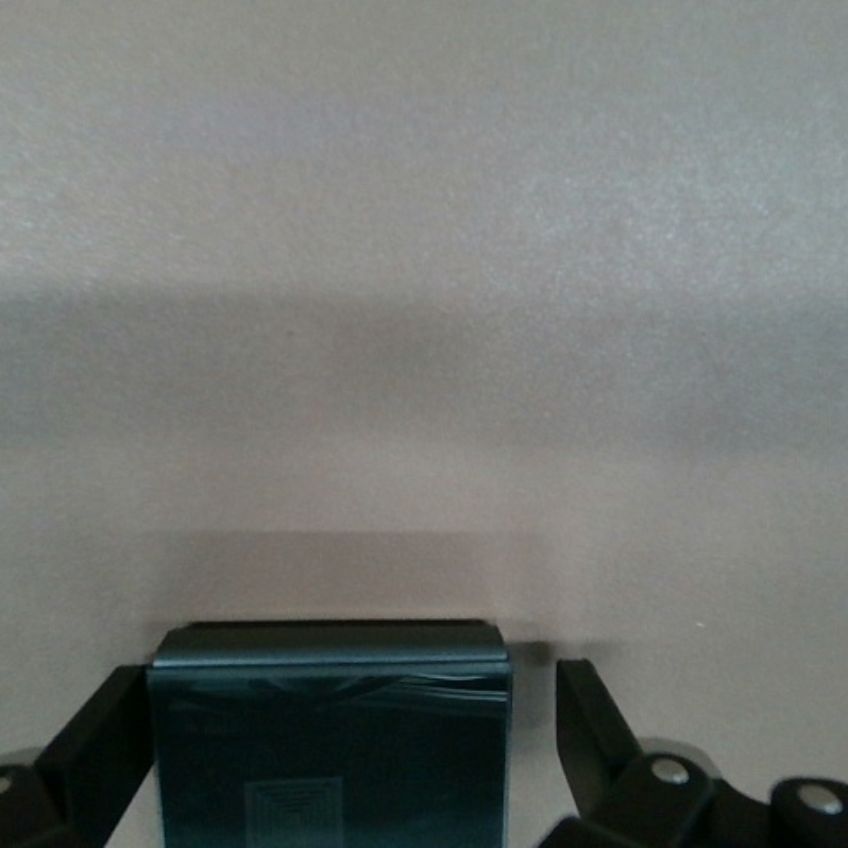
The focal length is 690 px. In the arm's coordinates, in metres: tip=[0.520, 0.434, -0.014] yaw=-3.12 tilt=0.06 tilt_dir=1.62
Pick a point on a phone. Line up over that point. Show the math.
Phone: at (331, 744)
Where the gripper would land: (356, 675)
Gap right in the image ≈ -0.003 m
Gap up in the image ≈ 0.005 m, after correcting for the viewing angle (in raw pixels, the point is below the landing spot)
Image right, in the arm's axes = (cos(yaw), sin(yaw)) = (cos(-3.12), sin(-3.12)) = (-1.000, -0.022)
Image up, in the arm's axes = (-sin(yaw), cos(yaw)) = (0.022, -1.000)
Move = gap right × image right + gap up × image up = -0.003 × (-1.000, -0.022) + 0.005 × (0.022, -1.000) = (0.003, -0.005) m
Target = tip + move = (0.520, 0.434) + (0.003, -0.005) = (0.523, 0.429) m
Distance to move = √(0.003² + (-0.005)²) = 0.006 m
Lined up to begin with (within 0.02 m)? 0.006 < 0.02, so yes
